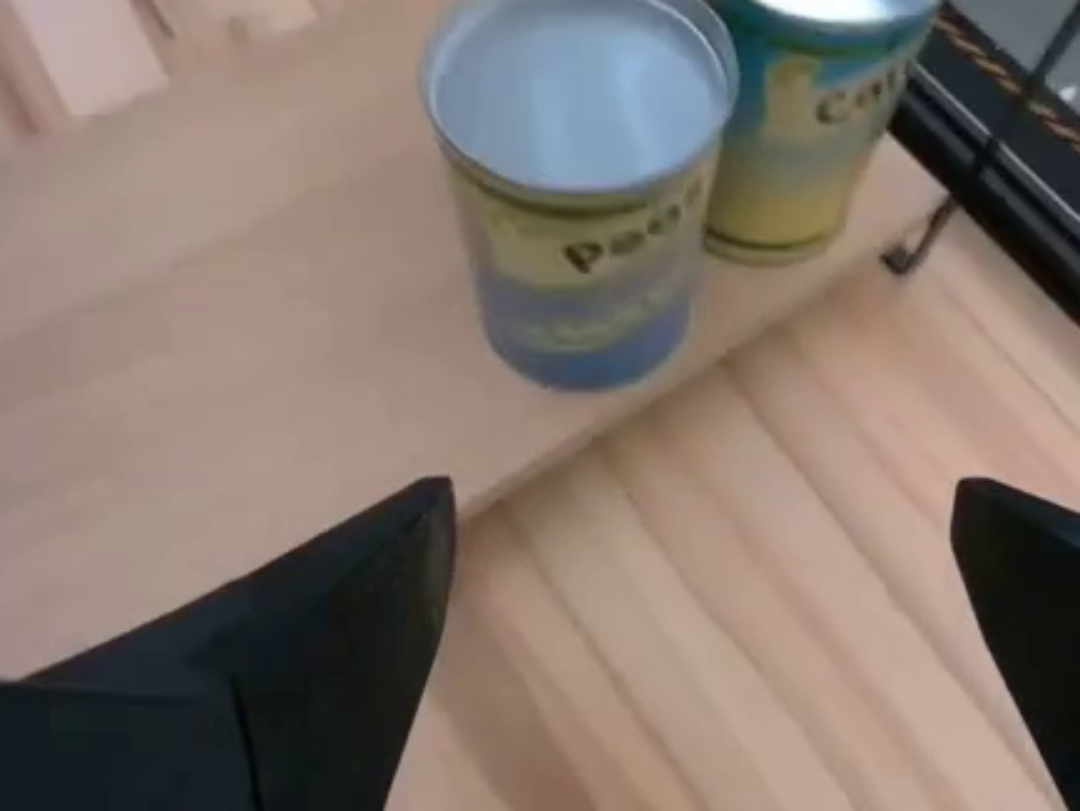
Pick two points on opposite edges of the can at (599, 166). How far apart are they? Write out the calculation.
Real size ≈ 5.9 cm
Edge pixels: (457, 204), (719, 135)
Size in the image = sqrt((719 - 457)^2 + (204 - 135)^2) = 271 px
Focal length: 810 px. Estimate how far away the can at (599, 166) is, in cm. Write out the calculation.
Distance = focal length * real size / size in the image = 810 * 5.9 / 271 = 17.6 cm
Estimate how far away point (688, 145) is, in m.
0.169
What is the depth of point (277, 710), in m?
0.063
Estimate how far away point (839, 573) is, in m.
0.270
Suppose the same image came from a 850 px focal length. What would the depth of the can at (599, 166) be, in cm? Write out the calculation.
Distance = focal length * real size / size in the image = 850 * 5.9 / 271 = 18.5 cm
